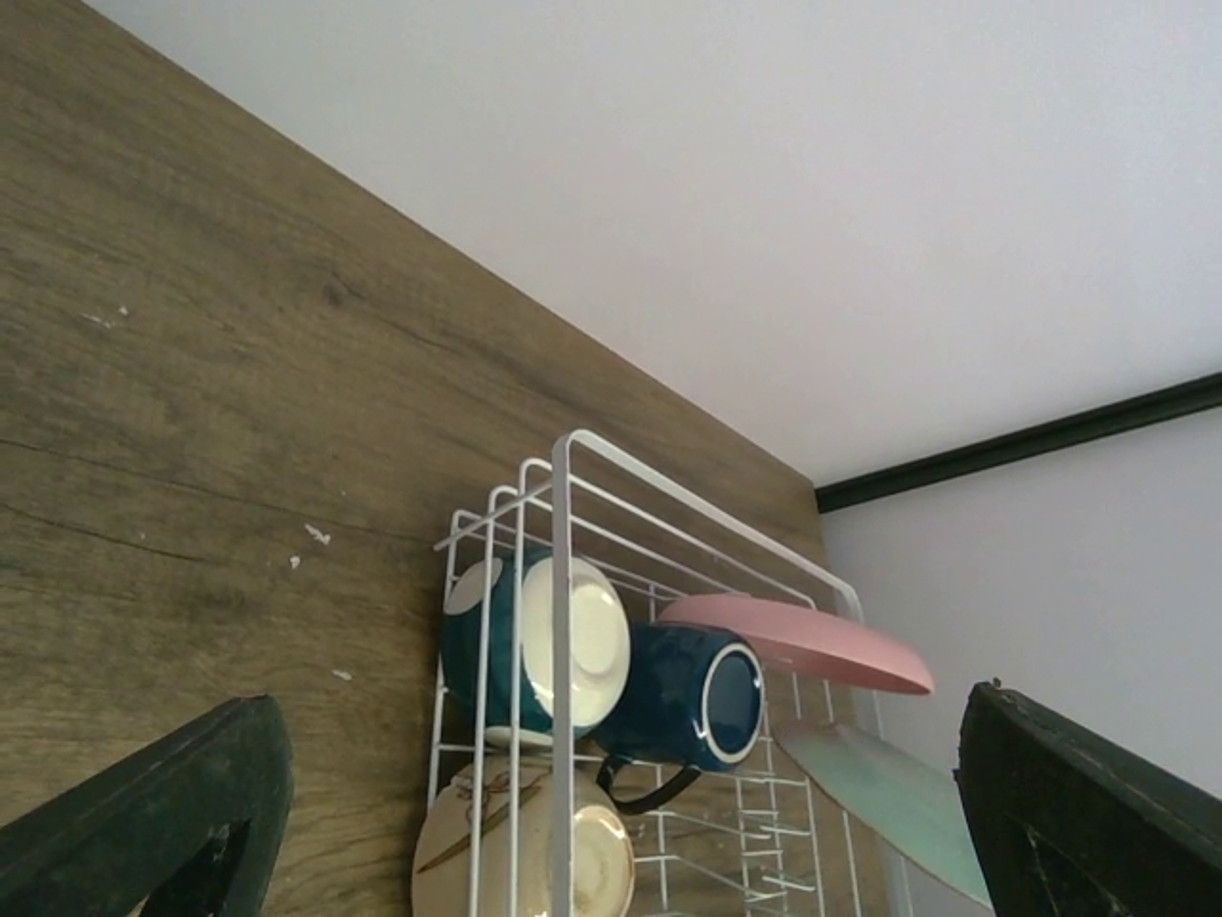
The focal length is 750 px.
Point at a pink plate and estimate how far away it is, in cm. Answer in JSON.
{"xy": [795, 639], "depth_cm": 46.3}
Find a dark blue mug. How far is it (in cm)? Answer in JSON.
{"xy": [690, 707], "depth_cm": 43.0}
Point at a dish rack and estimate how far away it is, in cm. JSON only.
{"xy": [753, 841], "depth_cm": 62.6}
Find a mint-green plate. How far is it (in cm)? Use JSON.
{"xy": [875, 782], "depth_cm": 43.7}
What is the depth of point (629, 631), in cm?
44.3
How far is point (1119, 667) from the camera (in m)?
0.80
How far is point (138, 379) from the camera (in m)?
0.33
